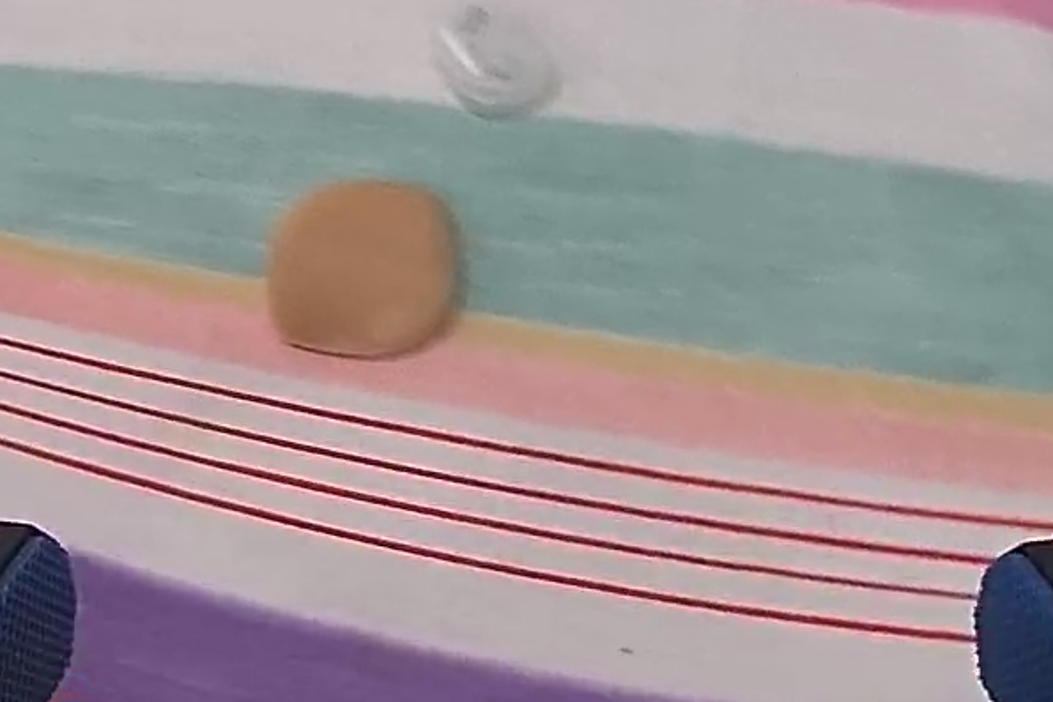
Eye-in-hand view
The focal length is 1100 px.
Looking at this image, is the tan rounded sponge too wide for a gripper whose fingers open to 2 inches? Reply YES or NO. YES
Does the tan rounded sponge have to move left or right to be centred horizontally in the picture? Right
